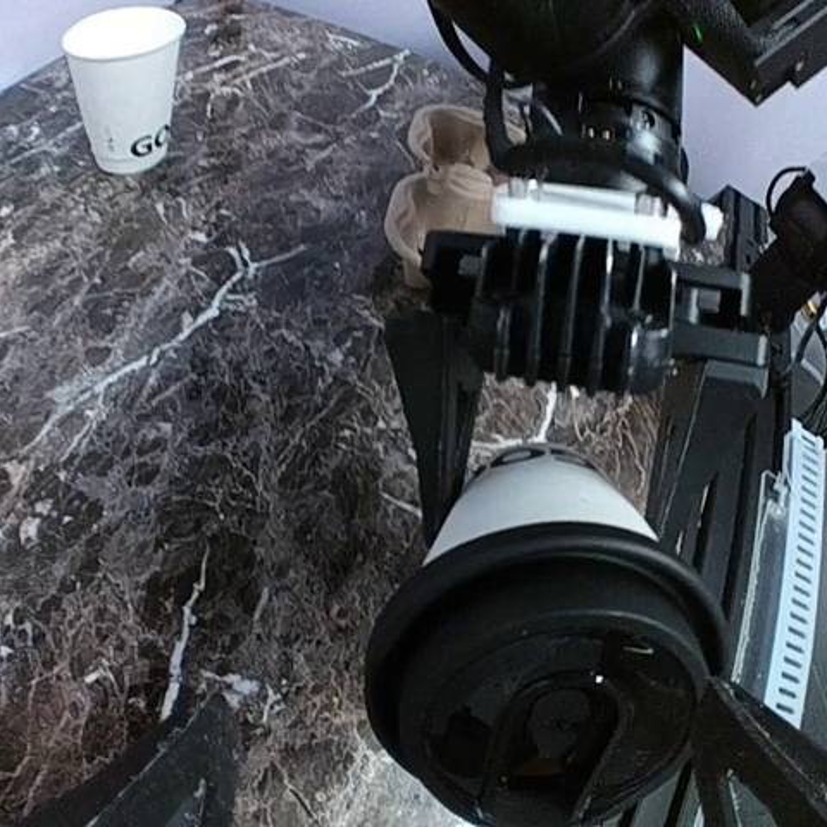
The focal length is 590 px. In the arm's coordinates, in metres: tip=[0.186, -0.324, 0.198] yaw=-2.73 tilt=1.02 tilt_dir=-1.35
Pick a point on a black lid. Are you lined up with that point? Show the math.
Black lid: pixel (540, 667)
Spot straight below the gripper: (431, 734)
Gap right in the picture ≈ 0.017 m
Gap up in the picture ≈ 0.012 m
Picture right, in the arm's axes = (cos(yaw), sin(yaw)) = (cos(-2.73), sin(-2.73)) = (-0.916, -0.400)
Picture up, in the arm's axes = (-sin(yaw), cos(yaw)) = (0.400, -0.916)
Move = gap right × picture right + gap up × picture up = 0.017 × (-0.916, -0.400) + 0.012 × (0.400, -0.916) = (-0.011, -0.018) m
Target = tip + move = (0.186, -0.324) + (-0.011, -0.018) = (0.175, -0.342) m
Distance to move = √((-0.011)² + (-0.018)²) = 0.021 m
Lined up (within 0.02 m)? 0.021 ≥ 0.02, so no
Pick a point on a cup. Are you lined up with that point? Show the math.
Cup: pixel (121, 50)
Spot straight below the gripper: (431, 734)
Gap right in the picture ≈ -0.207 m
Gap up in the picture ≈ 0.355 m
Picture right, in the arm's axes = (cos(yaw), sin(yaw)) = (cos(-2.73), sin(-2.73)) = (-0.916, -0.400)
Picture up, in the arm's axes = (-sin(yaw), cos(yaw)) = (0.400, -0.916)
Move = gap right × picture right + gap up × picture up = -0.207 × (-0.916, -0.400) + 0.355 × (0.400, -0.916) = (0.332, -0.242) m
Target = tip + move = (0.186, -0.324) + (0.332, -0.242) = (0.518, -0.566) m
Distance to move = √(0.332² + (-0.242)²) = 0.411 m
Lined up (within 0.02 m)? 0.411 ≥ 0.02, so no
